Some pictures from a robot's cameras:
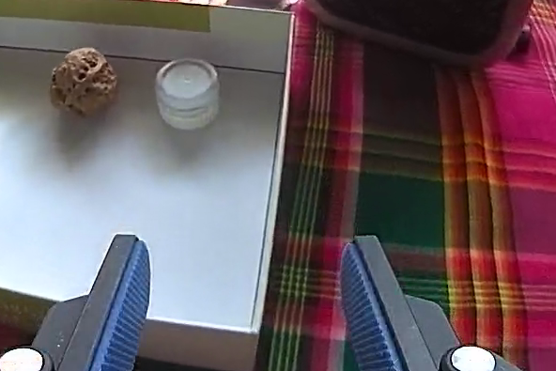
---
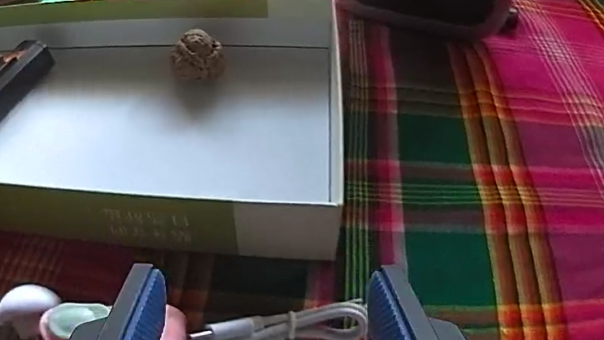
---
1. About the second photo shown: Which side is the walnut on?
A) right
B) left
B
